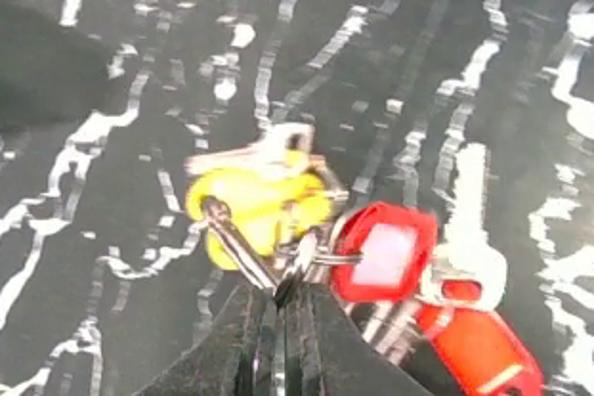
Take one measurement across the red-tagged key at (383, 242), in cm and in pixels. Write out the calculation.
True size ~ 2.8 cm
Opposite edges: (383, 203), (383, 301)
Size in the image = 301 - 203 = 98 px
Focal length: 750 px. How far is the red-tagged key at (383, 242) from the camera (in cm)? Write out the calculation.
Depth = focal length * true size / size in the image = 750 * 2.8 / 98 = 21.4 cm
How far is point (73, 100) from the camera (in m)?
0.162
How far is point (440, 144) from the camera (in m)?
0.248
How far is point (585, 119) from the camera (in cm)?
23.0
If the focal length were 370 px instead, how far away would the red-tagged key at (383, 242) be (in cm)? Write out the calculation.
Depth = focal length * true size / size in the image = 370 * 2.8 / 98 = 10.6 cm
